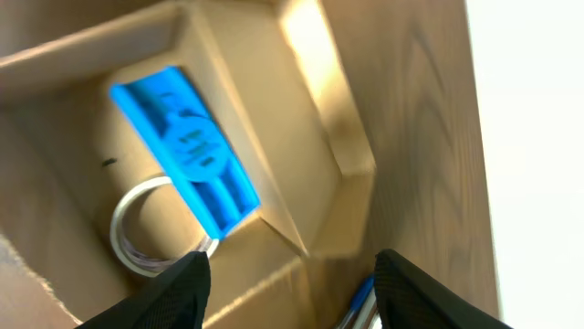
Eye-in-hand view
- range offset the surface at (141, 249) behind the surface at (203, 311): 177 millimetres
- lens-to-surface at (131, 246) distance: 265 millimetres
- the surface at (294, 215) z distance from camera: 237 millimetres
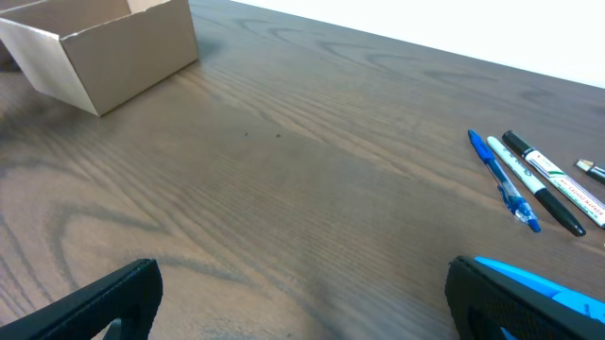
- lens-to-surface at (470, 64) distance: 510 millimetres
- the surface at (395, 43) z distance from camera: 565 millimetres
